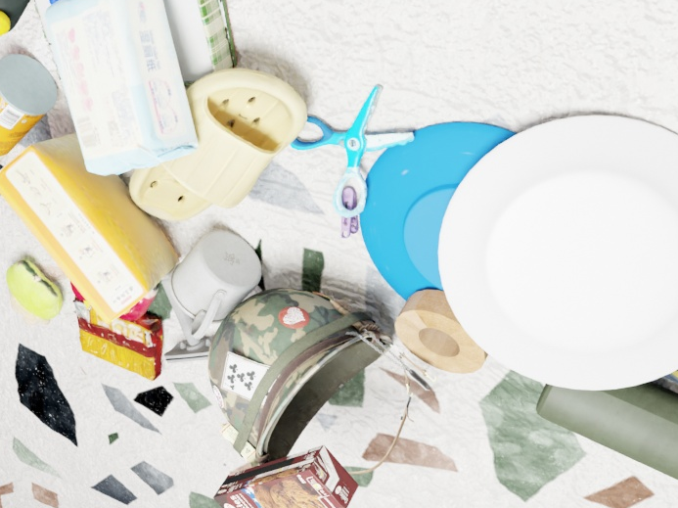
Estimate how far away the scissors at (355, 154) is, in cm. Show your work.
Opposite edges: (307, 118), (366, 201)
True size across the view ≈ 9.6 cm
Apparent size = √((366 − 307)² + (201 − 118)²) = 102 px
Focal length ≈ 900 px
Distance from the camera = focal length × true size ÷ apparent size = 900 × 9.6 ÷ 102 = 84.7 cm
